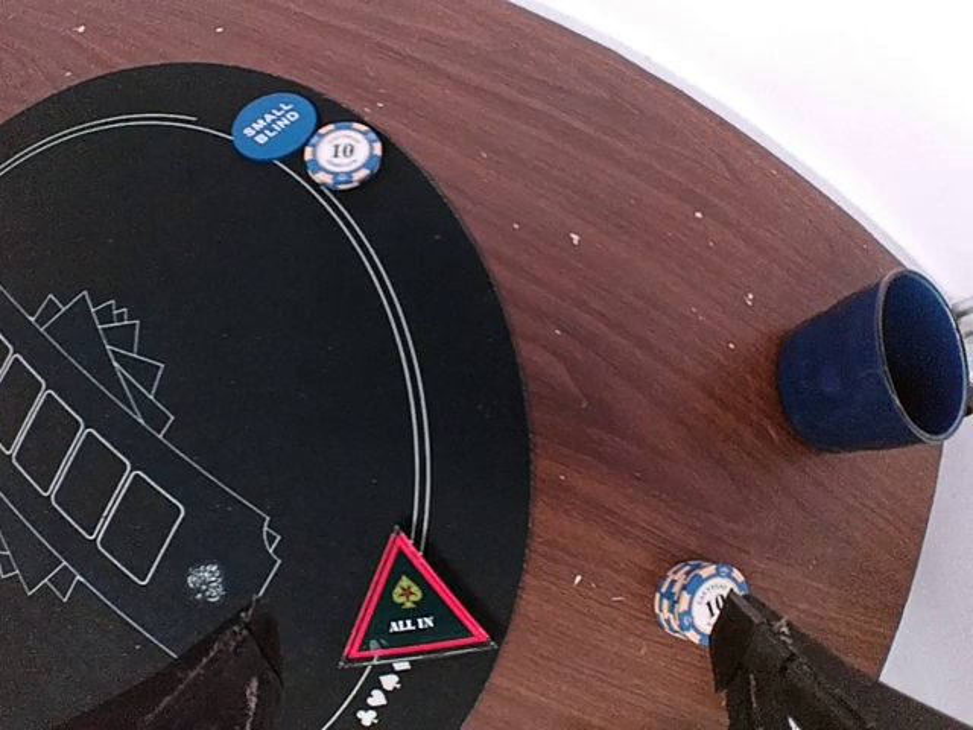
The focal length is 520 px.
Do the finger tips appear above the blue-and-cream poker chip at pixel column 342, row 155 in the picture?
no
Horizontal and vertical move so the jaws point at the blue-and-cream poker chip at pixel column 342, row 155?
left 8.0 cm and up 8.6 cm
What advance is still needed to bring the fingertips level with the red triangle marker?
roughly 7.8 cm
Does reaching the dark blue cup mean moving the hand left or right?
right
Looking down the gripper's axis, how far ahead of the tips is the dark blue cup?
roughly 10.9 cm
